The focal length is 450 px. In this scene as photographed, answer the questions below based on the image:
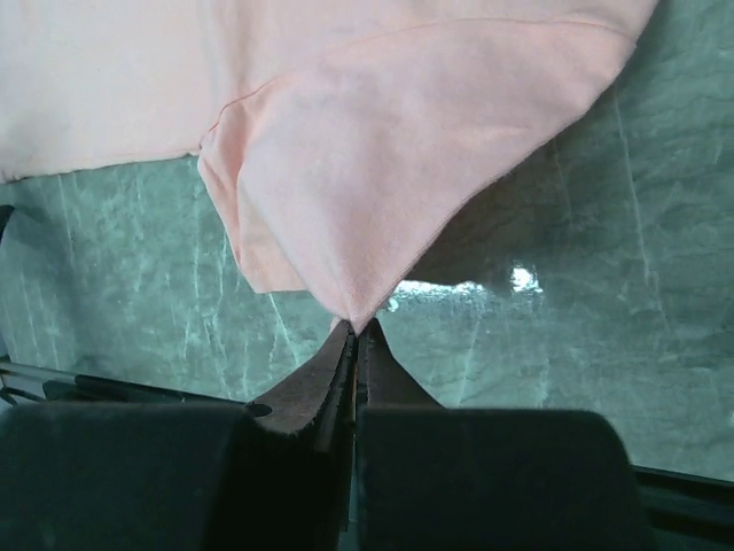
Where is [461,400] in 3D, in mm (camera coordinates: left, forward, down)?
(-42, 224, 63)

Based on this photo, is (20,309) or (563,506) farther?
(20,309)

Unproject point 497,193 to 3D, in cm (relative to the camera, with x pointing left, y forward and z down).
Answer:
(-5.1, 18.9, -3.3)

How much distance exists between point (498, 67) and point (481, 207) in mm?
56

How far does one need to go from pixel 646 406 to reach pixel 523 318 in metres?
0.057

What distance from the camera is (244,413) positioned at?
0.037 m

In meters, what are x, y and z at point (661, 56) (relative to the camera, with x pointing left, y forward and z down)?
(-0.094, 0.146, -0.071)

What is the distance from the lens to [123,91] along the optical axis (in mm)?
320

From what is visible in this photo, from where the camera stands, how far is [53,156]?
1.337ft

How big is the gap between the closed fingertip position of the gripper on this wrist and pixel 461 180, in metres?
0.065

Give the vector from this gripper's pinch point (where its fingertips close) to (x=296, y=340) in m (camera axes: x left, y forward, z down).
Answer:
(0.045, 0.133, 0.024)

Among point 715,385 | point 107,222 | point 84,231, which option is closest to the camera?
point 715,385

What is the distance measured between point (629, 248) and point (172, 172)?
0.284m

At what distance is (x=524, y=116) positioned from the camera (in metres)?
0.157

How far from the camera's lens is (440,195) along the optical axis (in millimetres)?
164

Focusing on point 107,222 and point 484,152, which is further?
point 107,222

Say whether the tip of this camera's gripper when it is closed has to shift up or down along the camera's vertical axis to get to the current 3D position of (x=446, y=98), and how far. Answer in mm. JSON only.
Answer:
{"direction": "up", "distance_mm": 84}

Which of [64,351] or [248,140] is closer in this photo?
[248,140]

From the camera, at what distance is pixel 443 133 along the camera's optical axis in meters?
0.168

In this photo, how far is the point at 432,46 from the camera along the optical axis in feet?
0.572

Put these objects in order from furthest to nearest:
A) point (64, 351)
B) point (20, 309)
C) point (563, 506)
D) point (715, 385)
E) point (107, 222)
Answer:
point (20, 309)
point (64, 351)
point (107, 222)
point (715, 385)
point (563, 506)

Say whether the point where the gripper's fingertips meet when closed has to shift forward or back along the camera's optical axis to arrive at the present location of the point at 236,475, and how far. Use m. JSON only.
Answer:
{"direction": "back", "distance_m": 0.114}

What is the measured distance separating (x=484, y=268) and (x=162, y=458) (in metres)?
0.181

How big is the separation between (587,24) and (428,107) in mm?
59

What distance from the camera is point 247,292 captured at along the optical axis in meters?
0.298

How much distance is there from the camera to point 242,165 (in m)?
0.224
